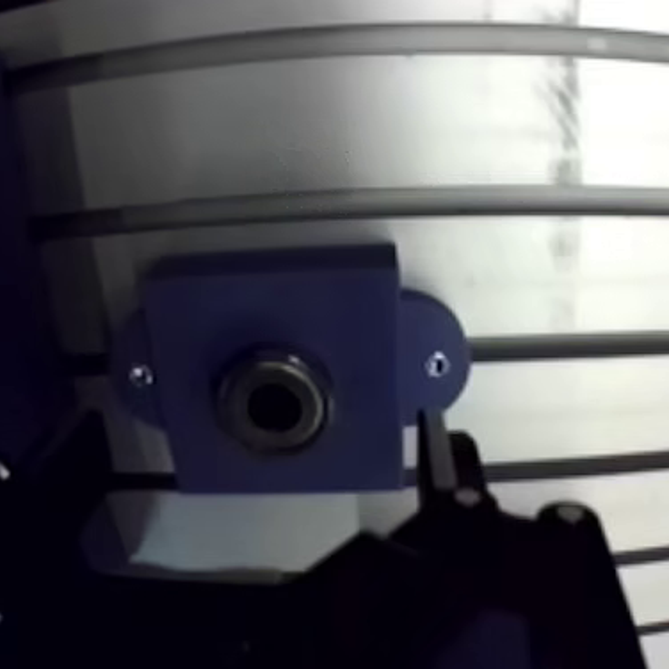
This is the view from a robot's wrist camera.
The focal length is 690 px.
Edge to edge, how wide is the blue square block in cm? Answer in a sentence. Edge to edge, the blue square block spans 7.1 centimeters.
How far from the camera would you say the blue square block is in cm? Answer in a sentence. The camera sees the blue square block at a depth of 19.1 centimeters.
